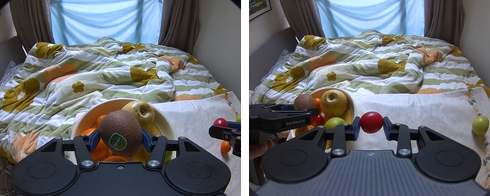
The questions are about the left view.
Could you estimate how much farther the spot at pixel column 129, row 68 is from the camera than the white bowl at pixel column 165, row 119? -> by 15.9 inches
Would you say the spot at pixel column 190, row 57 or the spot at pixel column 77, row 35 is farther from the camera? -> The spot at pixel column 77, row 35 is the farther one.
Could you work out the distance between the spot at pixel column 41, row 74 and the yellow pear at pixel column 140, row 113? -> About 27.6 inches.
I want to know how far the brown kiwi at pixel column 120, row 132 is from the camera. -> That's 4.5 inches.
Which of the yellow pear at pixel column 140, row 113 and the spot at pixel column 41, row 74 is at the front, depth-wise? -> The yellow pear at pixel column 140, row 113, by the look of it.
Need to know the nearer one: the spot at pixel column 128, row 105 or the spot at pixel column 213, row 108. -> Looks like the spot at pixel column 128, row 105.
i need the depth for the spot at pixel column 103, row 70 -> About 26.1 inches.
